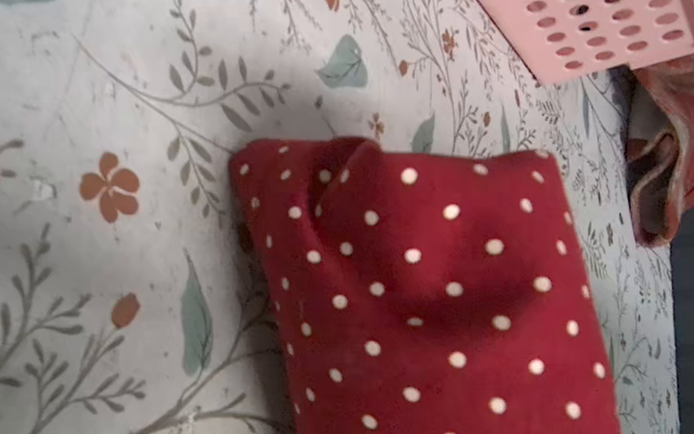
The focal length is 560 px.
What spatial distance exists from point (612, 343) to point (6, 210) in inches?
18.11

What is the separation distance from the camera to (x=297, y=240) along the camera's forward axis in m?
0.15

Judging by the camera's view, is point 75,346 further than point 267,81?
No

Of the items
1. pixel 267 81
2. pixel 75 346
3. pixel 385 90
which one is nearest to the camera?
pixel 75 346

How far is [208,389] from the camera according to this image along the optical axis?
148 mm

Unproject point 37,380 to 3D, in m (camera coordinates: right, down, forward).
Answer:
(-0.067, 0.033, 0.108)

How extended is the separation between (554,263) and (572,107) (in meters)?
0.34

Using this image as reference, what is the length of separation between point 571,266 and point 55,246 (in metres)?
0.12

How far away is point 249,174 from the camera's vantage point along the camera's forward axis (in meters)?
0.16

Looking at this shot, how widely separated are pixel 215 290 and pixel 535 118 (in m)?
0.30

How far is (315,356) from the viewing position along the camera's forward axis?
0.488ft

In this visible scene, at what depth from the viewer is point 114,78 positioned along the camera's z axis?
0.14 m

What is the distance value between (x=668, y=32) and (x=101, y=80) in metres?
0.32

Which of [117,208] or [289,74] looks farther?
[289,74]

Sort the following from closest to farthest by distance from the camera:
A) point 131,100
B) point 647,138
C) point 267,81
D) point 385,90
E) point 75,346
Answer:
1. point 75,346
2. point 131,100
3. point 267,81
4. point 385,90
5. point 647,138

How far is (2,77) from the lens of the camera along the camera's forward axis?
0.12 metres

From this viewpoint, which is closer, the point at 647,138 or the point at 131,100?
the point at 131,100

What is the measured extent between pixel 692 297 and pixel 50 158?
0.73 metres

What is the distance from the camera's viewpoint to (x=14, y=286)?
0.11m

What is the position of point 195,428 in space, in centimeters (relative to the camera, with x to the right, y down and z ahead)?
(-4.0, 5.3, 14.2)

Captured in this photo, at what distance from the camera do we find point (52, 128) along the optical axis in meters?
0.12

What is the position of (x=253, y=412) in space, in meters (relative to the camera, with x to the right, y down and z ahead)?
(-0.027, 0.054, 0.162)

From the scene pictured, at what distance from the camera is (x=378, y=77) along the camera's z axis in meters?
0.25
